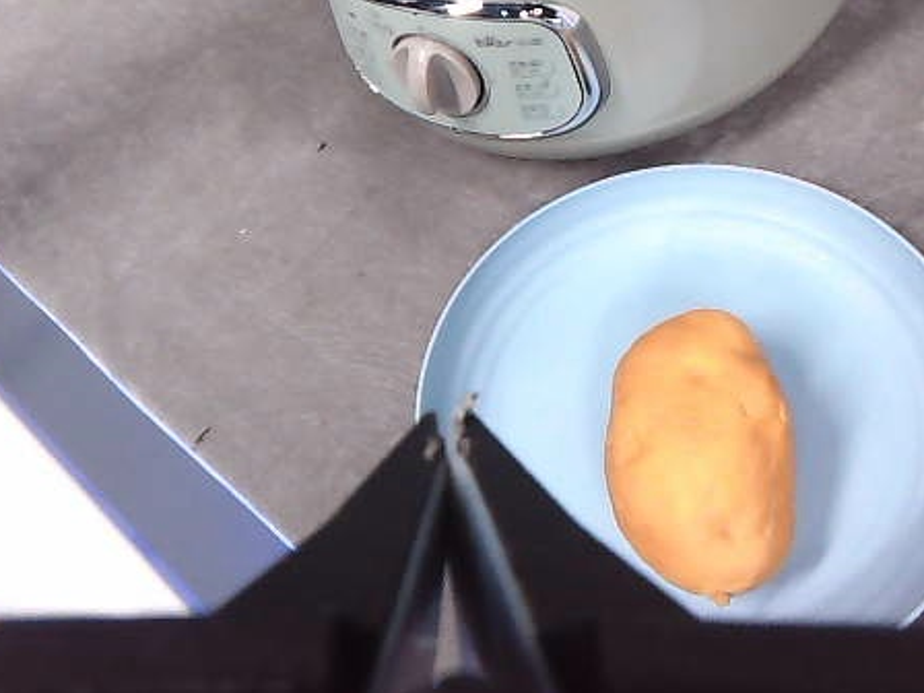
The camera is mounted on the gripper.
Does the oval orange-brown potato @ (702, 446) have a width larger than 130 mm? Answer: No
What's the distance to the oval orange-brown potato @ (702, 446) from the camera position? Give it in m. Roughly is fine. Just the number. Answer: 0.29
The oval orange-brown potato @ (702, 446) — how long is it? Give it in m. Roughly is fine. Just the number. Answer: 0.09
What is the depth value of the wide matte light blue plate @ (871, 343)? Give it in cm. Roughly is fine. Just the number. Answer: 34
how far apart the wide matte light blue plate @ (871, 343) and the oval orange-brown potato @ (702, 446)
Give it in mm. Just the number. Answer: 99
